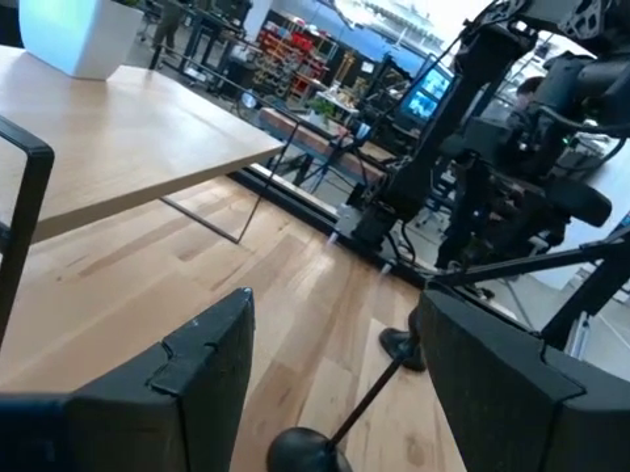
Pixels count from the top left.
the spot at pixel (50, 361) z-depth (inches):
11.1
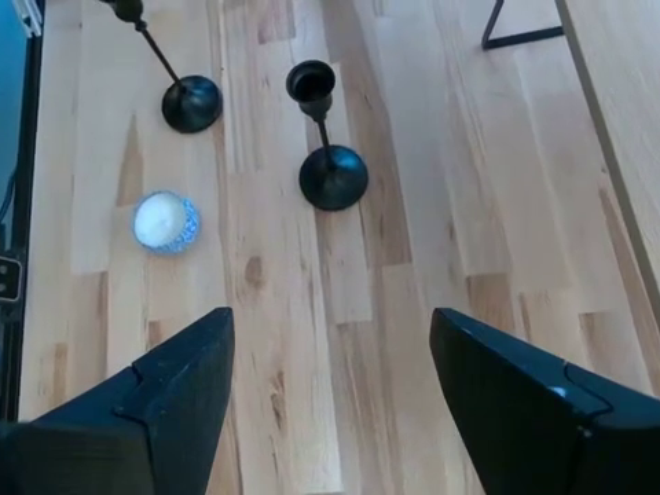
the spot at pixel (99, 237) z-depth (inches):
18.1
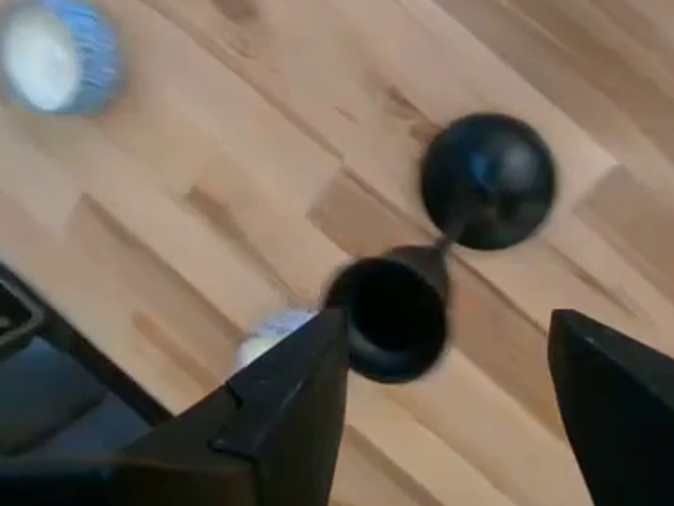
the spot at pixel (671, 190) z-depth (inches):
10.2
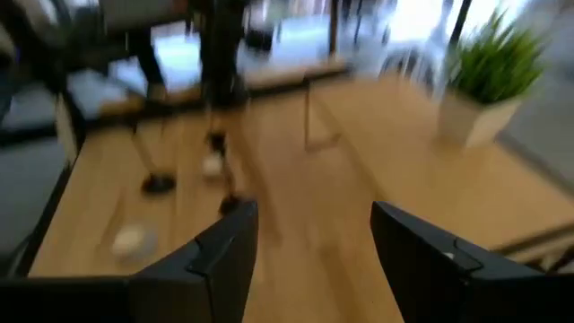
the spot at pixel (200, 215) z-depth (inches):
20.7
